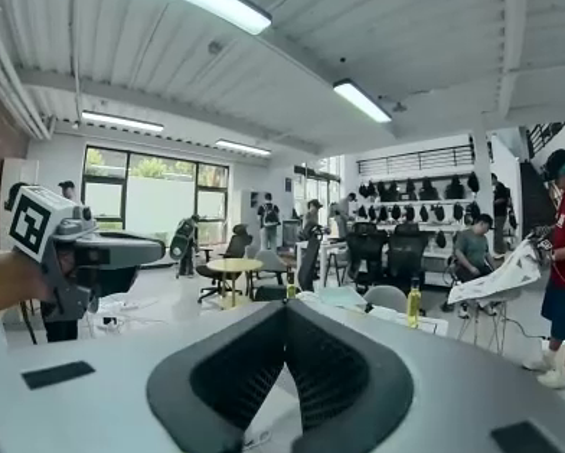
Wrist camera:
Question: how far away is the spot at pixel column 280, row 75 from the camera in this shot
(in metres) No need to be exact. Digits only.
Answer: 2.19

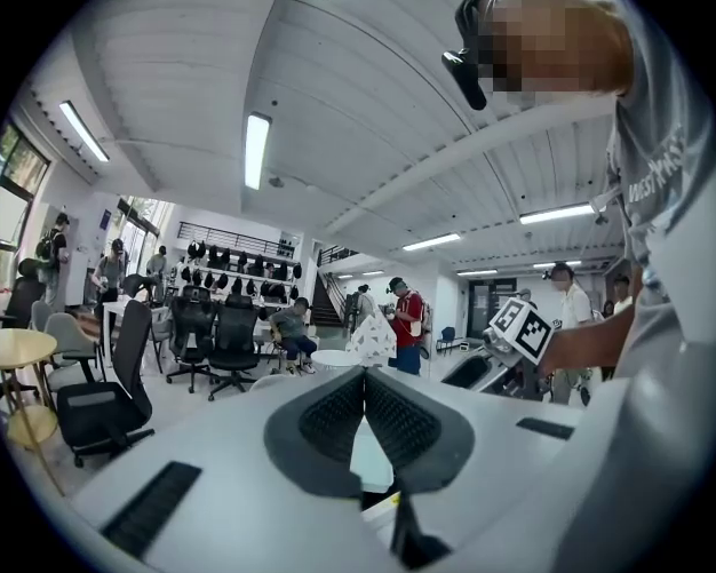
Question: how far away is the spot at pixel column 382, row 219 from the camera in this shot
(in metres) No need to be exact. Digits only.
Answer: 3.22

